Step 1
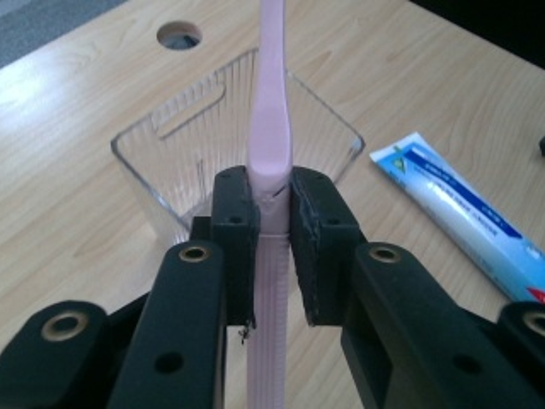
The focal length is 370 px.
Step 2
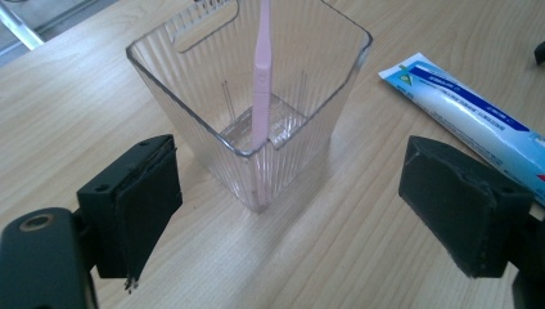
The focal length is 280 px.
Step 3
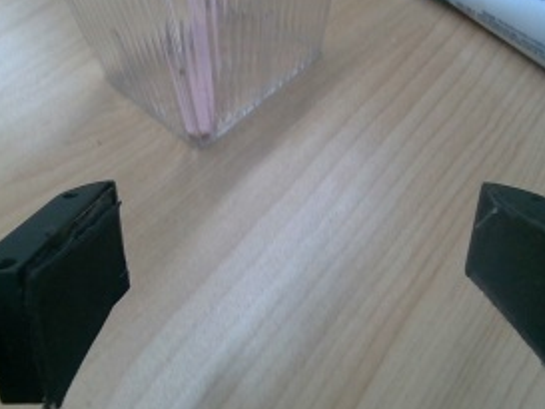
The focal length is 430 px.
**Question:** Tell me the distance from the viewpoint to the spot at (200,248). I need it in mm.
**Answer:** The distance between the lens and the spot at (200,248) is 186 millimetres.

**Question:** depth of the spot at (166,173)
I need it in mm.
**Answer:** Looking through the camera, the spot at (166,173) is about 207 millimetres away.

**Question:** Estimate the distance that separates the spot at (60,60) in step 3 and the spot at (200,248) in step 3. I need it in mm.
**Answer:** Taking depth into account, the spot at (60,60) in step 3 and the spot at (200,248) in step 3 are 148 millimetres apart.

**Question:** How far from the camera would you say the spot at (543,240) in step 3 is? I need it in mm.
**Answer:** The spot at (543,240) in step 3 lies at roughly 77 millimetres from the camera.

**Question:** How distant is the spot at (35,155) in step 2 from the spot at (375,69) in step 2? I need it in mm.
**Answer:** Going straight from the spot at (375,69) in step 2 to the spot at (35,155) in step 2 covers 334 millimetres.

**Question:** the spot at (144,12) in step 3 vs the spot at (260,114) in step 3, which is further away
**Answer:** Between the spot at (144,12) in step 3 and the spot at (260,114) in step 3, the more distant from the lens is the spot at (260,114) in step 3.

